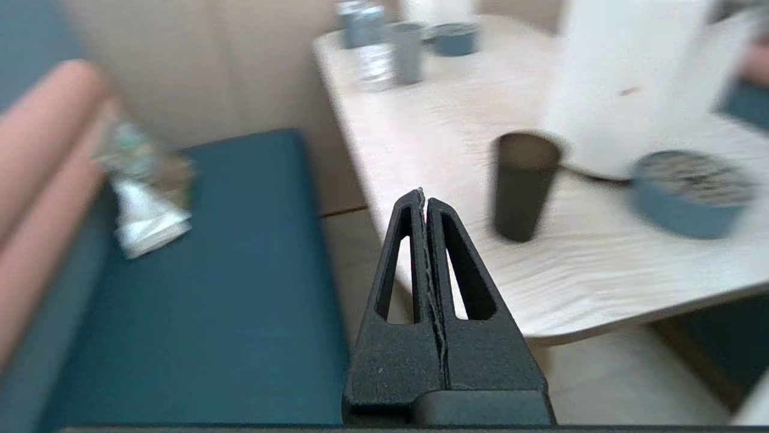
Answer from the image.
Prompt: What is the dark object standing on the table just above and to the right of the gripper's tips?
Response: A dark brown cup

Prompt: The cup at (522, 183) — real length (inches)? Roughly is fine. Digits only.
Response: 5

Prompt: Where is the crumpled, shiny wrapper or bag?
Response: It is on the blue seat, next to the pinkish backrest cushion.

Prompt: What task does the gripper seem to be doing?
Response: Possibly tidying up or picking up items

